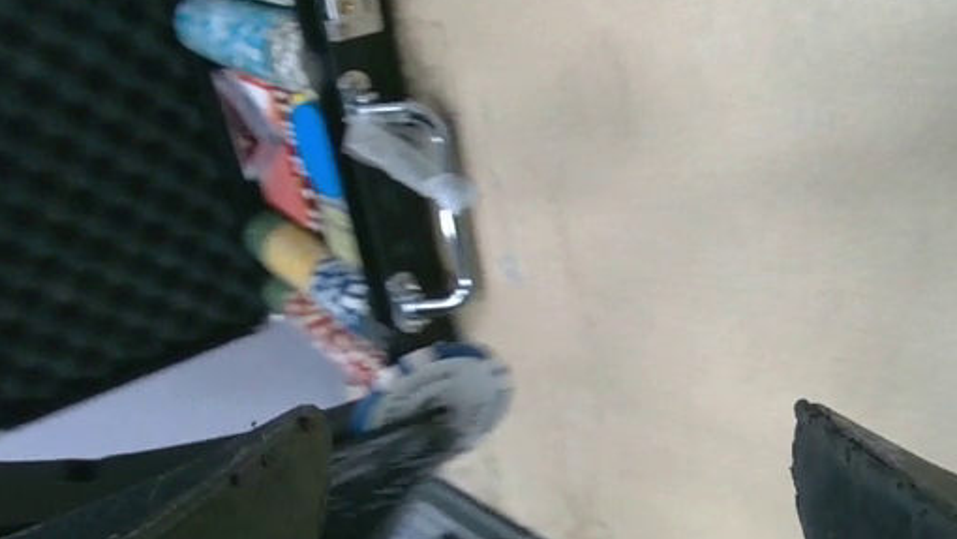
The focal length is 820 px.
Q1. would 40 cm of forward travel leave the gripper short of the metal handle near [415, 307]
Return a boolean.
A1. false

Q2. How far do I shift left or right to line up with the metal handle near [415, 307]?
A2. left 7.5 cm

